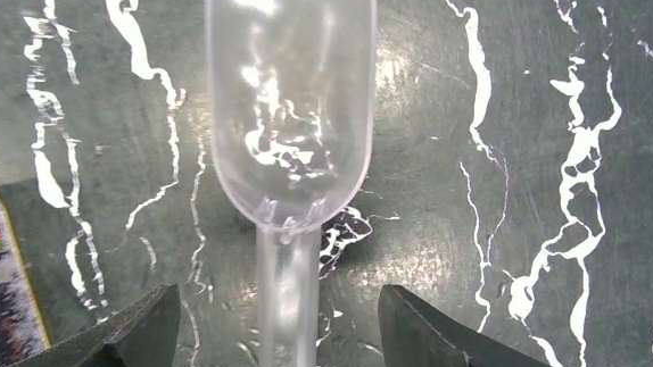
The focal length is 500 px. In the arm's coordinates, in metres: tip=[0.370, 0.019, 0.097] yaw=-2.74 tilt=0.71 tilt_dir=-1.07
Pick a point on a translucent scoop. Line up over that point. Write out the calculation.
Translucent scoop: pixel (292, 32)
Where the gripper would land: (293, 246)
Gap right in the image ≈ 0.000 m
Gap up in the image ≈ 0.092 m
Image right, in the arm's axes = (cos(yaw), sin(yaw)) = (cos(-2.74), sin(-2.74)) = (-0.920, -0.391)
Image up, in the arm's axes = (-sin(yaw), cos(yaw)) = (0.391, -0.920)
Move = gap right * image right + gap up * image up = 0.000 * (-0.920, -0.391) + 0.092 * (0.391, -0.920) = (0.036, -0.085) m
Target = tip + move = (0.370, 0.019) + (0.036, -0.085) = (0.406, -0.066) m
Distance to move = sqrt(0.036^2 + (-0.085)^2) = 0.092 m
Lined up before the move (within 0.02 m)? 0.092 >= 0.02, so no
